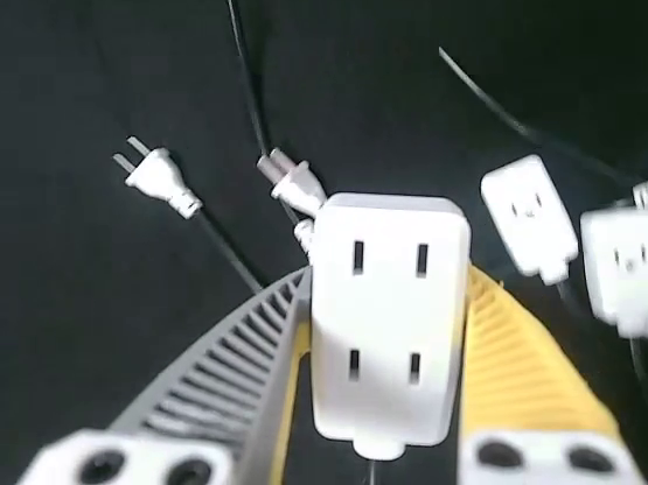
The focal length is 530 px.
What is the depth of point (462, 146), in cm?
27.3
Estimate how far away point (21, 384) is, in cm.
30.7
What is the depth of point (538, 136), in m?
0.27
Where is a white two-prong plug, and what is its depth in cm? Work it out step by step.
Position in the image: (157, 176)
Edges: (149, 195), (170, 158)
Span in pixels = √((170 − 149)² + (195 − 158)²) = 43 px
Physical span ≈ 2.3 cm
Depth = focal length × physical span ÷ span in pixels = 530 × 2.3 ÷ 43 = 28.3 cm
